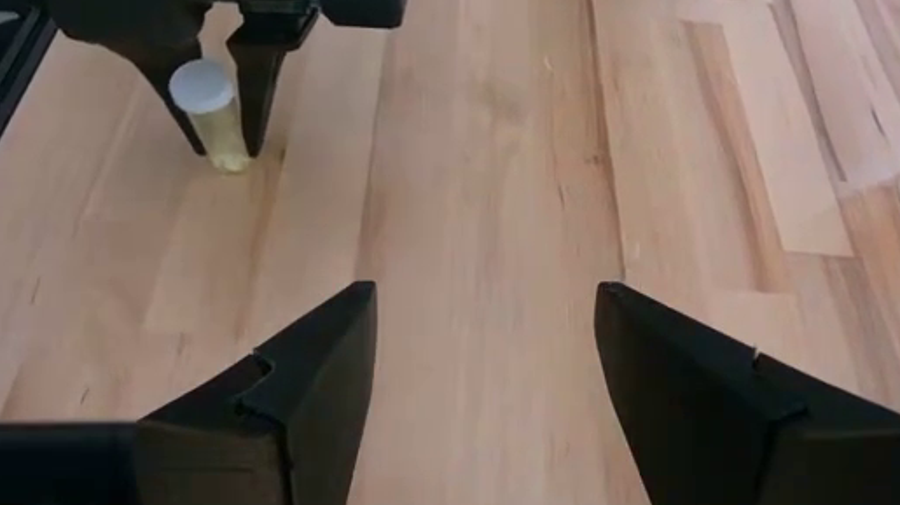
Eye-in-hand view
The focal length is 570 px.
fingertips → the small bottle at pixel (201, 88):
0.205m
